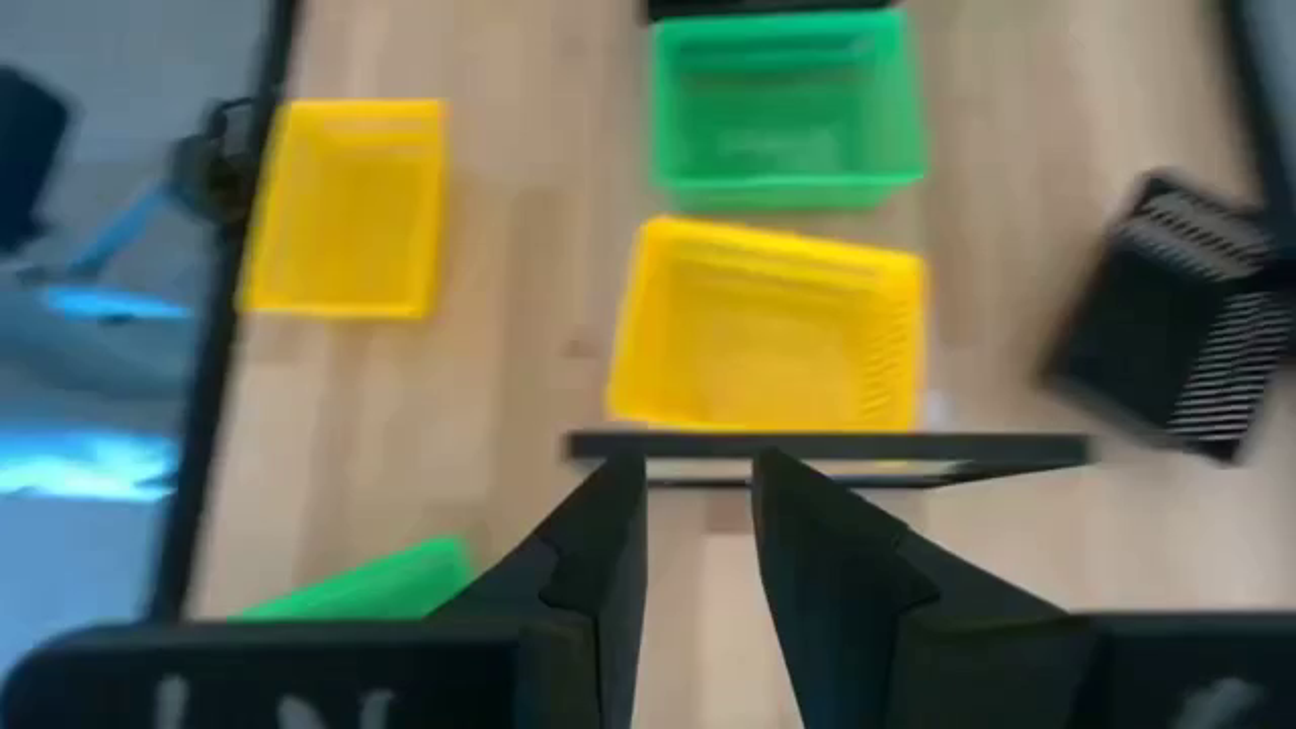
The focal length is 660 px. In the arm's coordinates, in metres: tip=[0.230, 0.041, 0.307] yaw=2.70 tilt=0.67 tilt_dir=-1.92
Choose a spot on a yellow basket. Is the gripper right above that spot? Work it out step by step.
Yellow basket: pixel (772, 316)
Going straight down, the gripper lands at: (703, 542)
Gap right in the image ≈ 0.047 m
Gap up in the image ≈ 0.141 m
Image right, in the arm's axes = (cos(yaw), sin(yaw)) = (cos(2.70), sin(2.70)) = (-0.904, 0.427)
Image up, in the arm's axes = (-sin(yaw), cos(yaw)) = (-0.427, -0.904)
Move = gap right × image right + gap up × image up = 0.047 × (-0.904, 0.427) + 0.141 × (-0.427, -0.904) = (-0.103, -0.107) m
Target = tip + move = (0.230, 0.041) + (-0.103, -0.107) = (0.127, -0.066) m
Length of the move = √((-0.103)² + (-0.107)²) = 0.149 m
Lined up (within 0.02 m)? 0.149 ≥ 0.02, so no
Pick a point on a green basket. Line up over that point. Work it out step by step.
Green basket: pixel (790, 108)
Going straight down, the gripper lands at: (703, 542)
Gap right in the image ≈ 0.068 m
Gap up in the image ≈ 0.293 m
Image right, in the arm's axes = (cos(yaw), sin(yaw)) = (cos(2.70), sin(2.70)) = (-0.904, 0.427)
Image up, in the arm's axes = (-sin(yaw), cos(yaw)) = (-0.427, -0.904)
Move = gap right × image right + gap up × image up = 0.068 × (-0.904, 0.427) + 0.293 × (-0.427, -0.904) = (-0.187, -0.236) m
Target = tip + move = (0.230, 0.041) + (-0.187, -0.236) = (0.043, -0.195) m
Length of the move = √((-0.187)² + (-0.236)²) = 0.301 m
Lined up before moving (within 0.02 m)? 0.301 ≥ 0.02, so no
